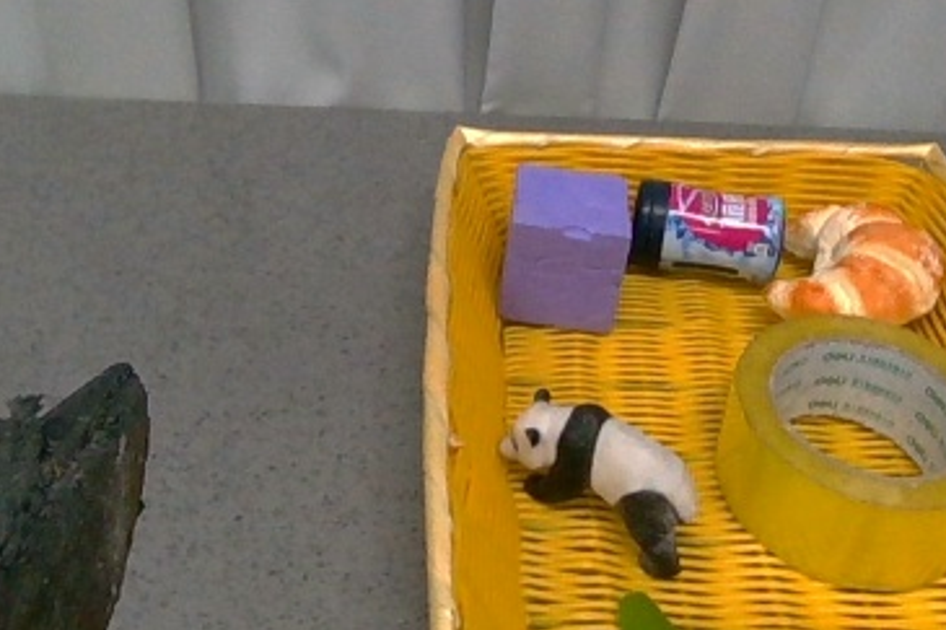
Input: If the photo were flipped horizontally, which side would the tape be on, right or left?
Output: left
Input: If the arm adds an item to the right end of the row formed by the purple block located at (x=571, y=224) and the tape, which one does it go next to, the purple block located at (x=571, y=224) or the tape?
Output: the tape
